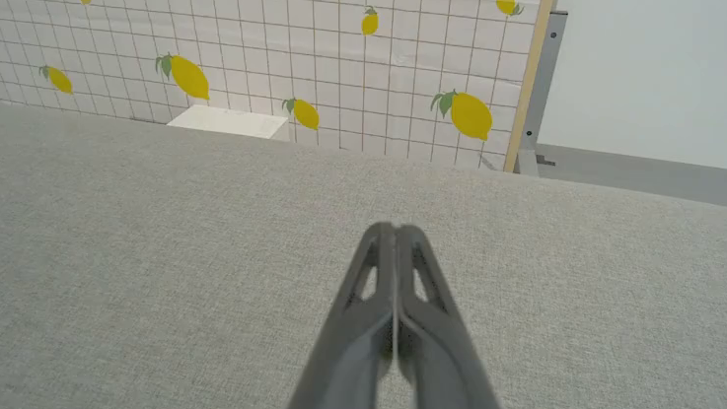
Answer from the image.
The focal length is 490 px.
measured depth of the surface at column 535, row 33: 80.6 cm
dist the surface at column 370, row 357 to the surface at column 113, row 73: 117.2 cm
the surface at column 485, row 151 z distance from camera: 94.8 cm
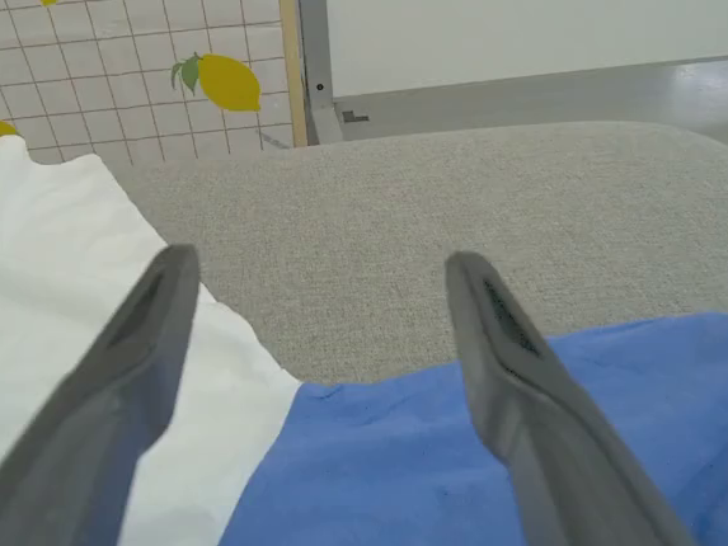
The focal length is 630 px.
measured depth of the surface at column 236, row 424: 22.5 cm
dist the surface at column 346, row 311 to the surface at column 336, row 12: 79.9 cm
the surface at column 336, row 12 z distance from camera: 94.7 cm
